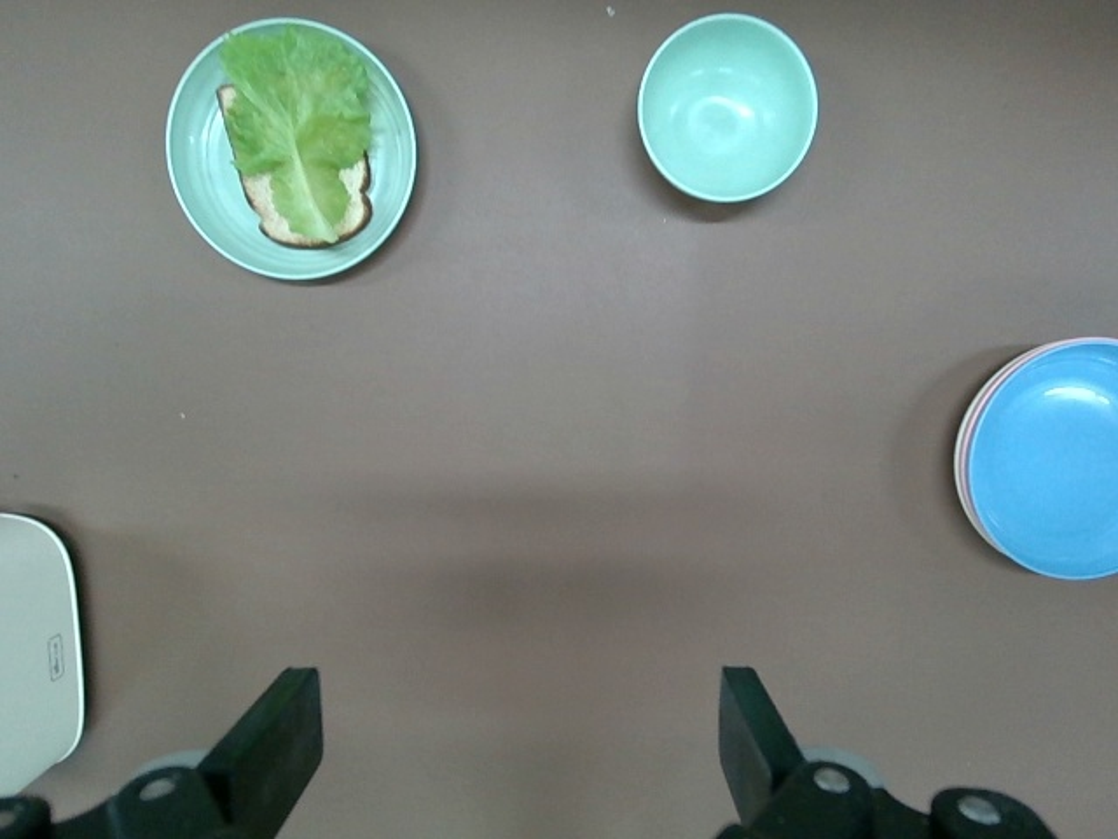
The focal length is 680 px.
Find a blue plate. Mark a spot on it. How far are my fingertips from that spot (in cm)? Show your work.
Where the fingertips would meet: at (522, 683), depth: about 16.4 cm
Blue plate: at (1042, 467), depth: about 57.4 cm
Ahead = object depth - fingertip depth = 57.4 - 16.4 = 41.0 cm
Right of the fingertips: about 41.9 cm
Down from the fingertips: about -2.8 cm
Distance = sqrt(ahead^2 + right^2 + down^2) = sqrt(41.0^2 + 41.9^2 + (-2.8)^2) = 58.7 cm
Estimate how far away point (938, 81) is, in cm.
54.7
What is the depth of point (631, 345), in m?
0.57
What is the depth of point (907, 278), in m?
0.57
